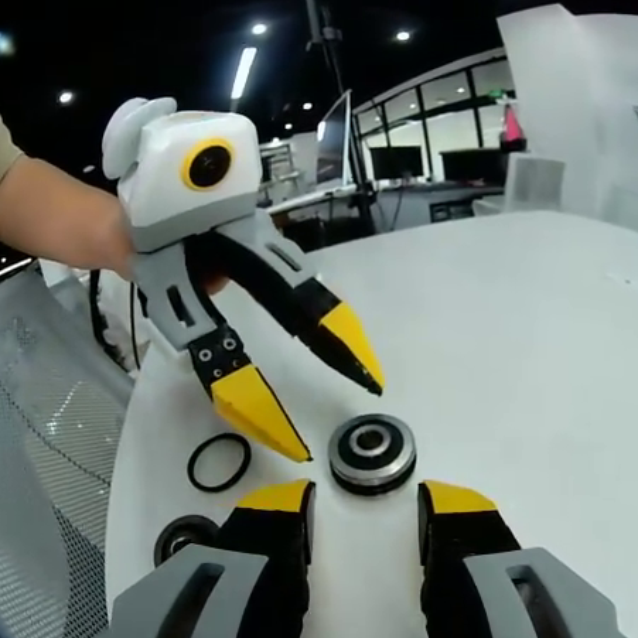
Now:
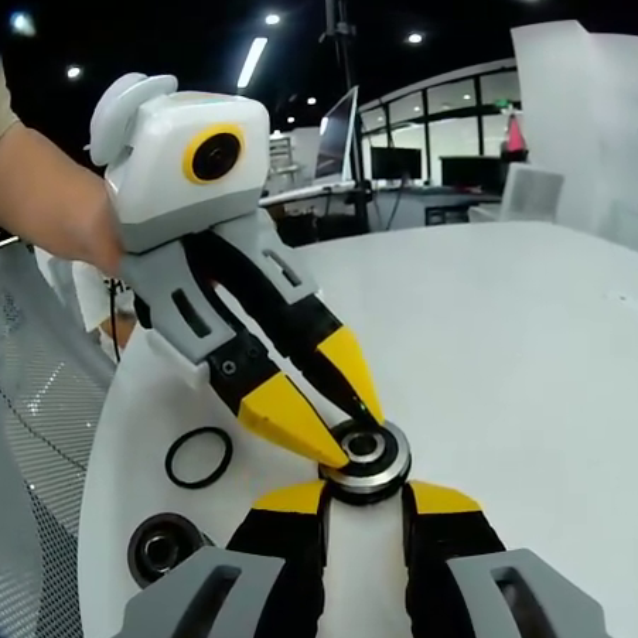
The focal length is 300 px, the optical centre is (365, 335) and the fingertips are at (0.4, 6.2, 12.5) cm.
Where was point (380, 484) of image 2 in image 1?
[387, 476]
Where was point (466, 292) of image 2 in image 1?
[470, 286]
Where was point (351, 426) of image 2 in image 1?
[360, 422]
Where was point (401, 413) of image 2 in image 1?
[406, 407]
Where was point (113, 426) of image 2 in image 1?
[136, 434]
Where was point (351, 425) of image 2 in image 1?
[360, 421]
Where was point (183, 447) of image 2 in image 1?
[204, 453]
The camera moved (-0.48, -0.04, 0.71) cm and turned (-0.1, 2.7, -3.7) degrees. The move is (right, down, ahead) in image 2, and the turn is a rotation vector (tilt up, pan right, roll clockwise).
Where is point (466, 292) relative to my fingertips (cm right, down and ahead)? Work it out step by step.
In image 1: (470, 286)
Lens distortion: small
With the camera's turn undone = (470, 286) rotated by (0.1, -2.7, 3.7) degrees = (457, 293)
Shift in x = 457 - 466 = -9 px, too small to triangulate
Depth by eye: about 32.2 cm
Right of the camera: about 11.4 cm
Down from the camera: about -4.9 cm
Offset = (right, down, depth) - fingertips = (11.4, -4.9, 32.2) - (0.4, 6.2, 12.5) = (11.0, -11.1, 19.7) cm
Between the fingers? no
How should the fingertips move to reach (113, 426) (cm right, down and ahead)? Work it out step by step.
In image 1: (136, 434)
Lens distortion: too large to triangulate
Depth by eye: about 15.5 cm
Right of the camera: about -18.5 cm
Down from the camera: about 6.7 cm
Offset = (right, down, depth) - fingertips = (-18.5, 6.7, 15.5) - (0.4, 6.2, 12.5) = (-18.9, 0.5, 3.0) cm
Between the fingers? no
